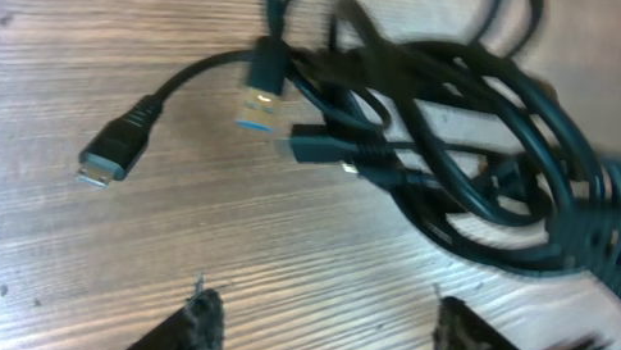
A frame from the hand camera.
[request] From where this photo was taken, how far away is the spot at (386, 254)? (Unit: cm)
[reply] 31.0 centimeters
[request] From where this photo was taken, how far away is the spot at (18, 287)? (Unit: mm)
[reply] 210 millimeters
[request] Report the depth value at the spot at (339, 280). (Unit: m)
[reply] 0.298 meters
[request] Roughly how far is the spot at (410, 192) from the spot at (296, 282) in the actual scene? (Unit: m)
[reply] 0.134 meters
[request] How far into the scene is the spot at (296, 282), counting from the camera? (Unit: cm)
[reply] 28.1 centimeters
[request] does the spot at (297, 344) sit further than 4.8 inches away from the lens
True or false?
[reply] true
